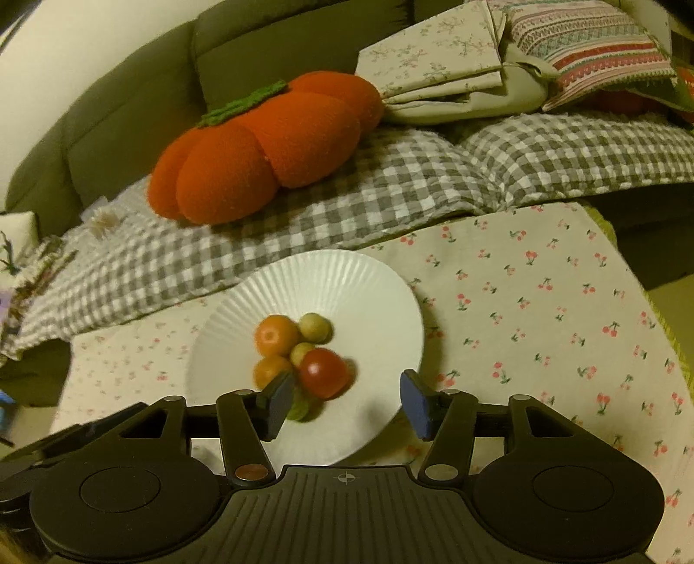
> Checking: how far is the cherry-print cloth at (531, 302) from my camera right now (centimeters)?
25.9 cm
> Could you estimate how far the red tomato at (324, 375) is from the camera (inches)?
9.4 in
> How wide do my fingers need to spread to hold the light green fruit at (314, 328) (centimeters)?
3.0 cm
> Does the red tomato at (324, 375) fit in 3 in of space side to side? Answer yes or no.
yes
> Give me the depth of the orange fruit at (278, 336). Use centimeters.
27.4 cm
